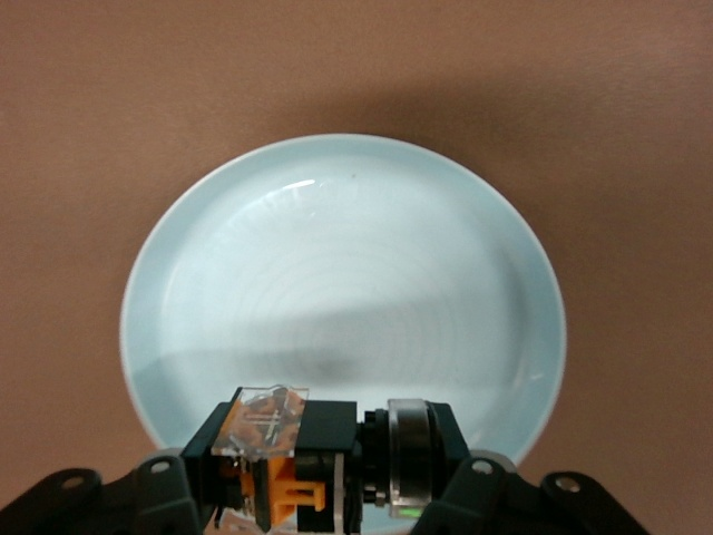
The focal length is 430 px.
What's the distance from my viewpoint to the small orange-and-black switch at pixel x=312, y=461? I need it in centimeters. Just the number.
11.7

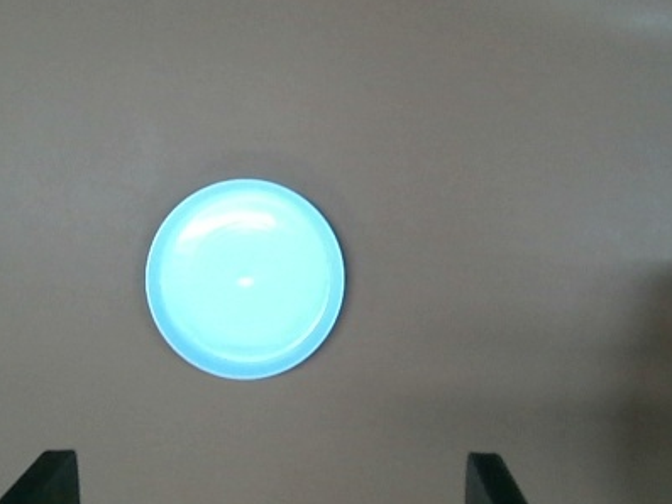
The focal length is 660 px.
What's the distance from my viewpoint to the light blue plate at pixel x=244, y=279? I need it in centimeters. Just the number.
61.9

